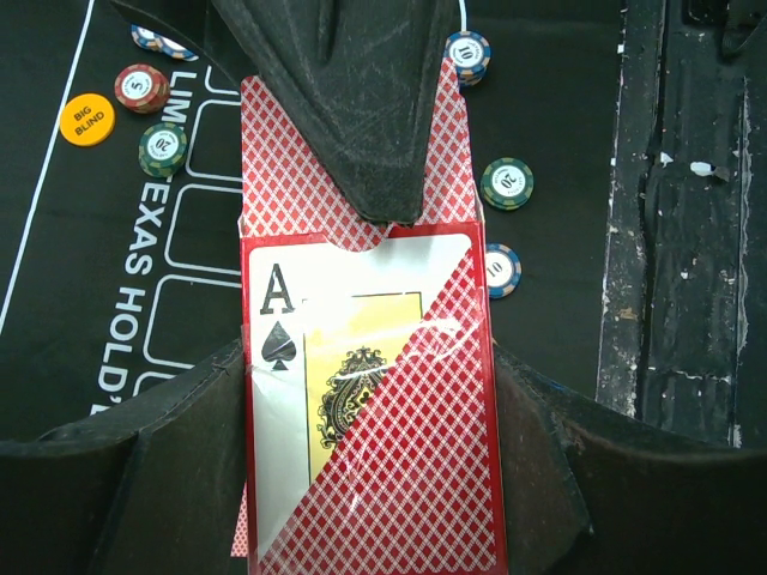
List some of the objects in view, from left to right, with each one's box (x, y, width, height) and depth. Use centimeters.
black poker mat: [0, 0, 620, 440]; 38.0 cm
orange big blind button: [60, 93, 55, 53]; 40.7 cm
red poker chip: [114, 63, 56, 51]; 39.4 cm
green poker chip: [139, 122, 49, 55]; 38.3 cm
green poker chip: [481, 158, 54, 53]; 37.0 cm
blue poker chip: [485, 243, 36, 56]; 35.4 cm

